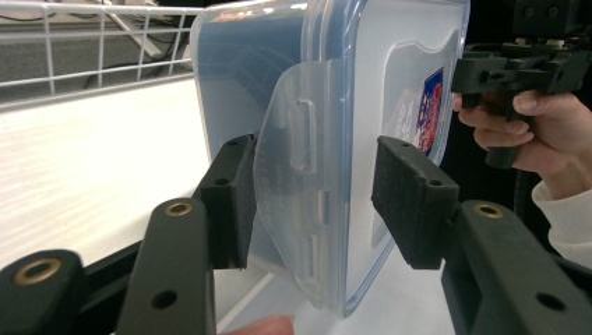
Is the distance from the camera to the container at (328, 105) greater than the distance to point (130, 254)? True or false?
True

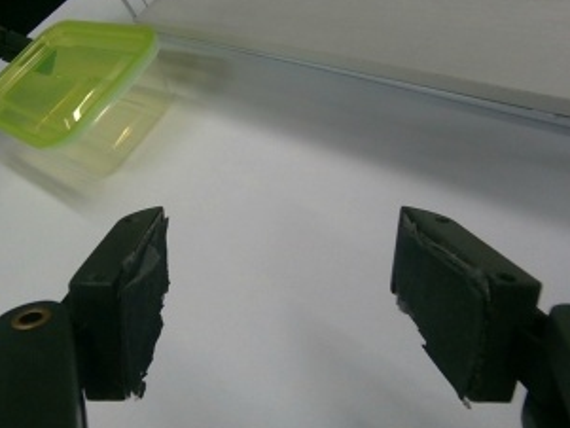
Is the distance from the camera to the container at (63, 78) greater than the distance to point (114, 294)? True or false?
True

